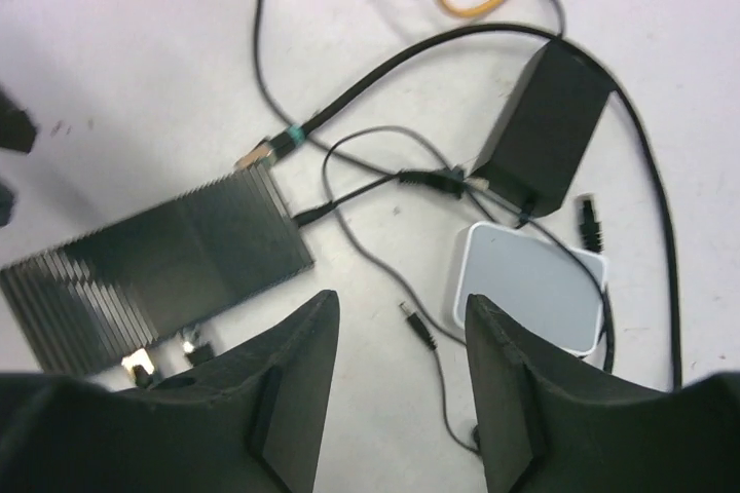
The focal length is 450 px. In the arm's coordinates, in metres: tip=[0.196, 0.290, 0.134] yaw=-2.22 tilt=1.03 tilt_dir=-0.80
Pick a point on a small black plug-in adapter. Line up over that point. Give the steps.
Small black plug-in adapter: at (535, 146)
Spot straight below the gripper: (351, 304)
Gap right in the image ≈ 0.112 m
Gap up in the image ≈ 0.102 m
Image right, in the arm's axes = (cos(yaw), sin(yaw)) = (cos(-2.22), sin(-2.22)) = (-0.605, -0.797)
Image up, in the arm's axes = (-sin(yaw), cos(yaw)) = (0.797, -0.605)
Move = gap right × image right + gap up × image up = 0.112 × (-0.605, -0.797) + 0.102 × (0.797, -0.605) = (0.014, -0.151) m
New position = tip + move = (0.196, 0.290) + (0.014, -0.151) = (0.210, 0.139) m
Distance to move = √(0.014² + (-0.151)²) = 0.152 m
Lined up before moving (within 0.02 m)? 0.152 ≥ 0.02, so no
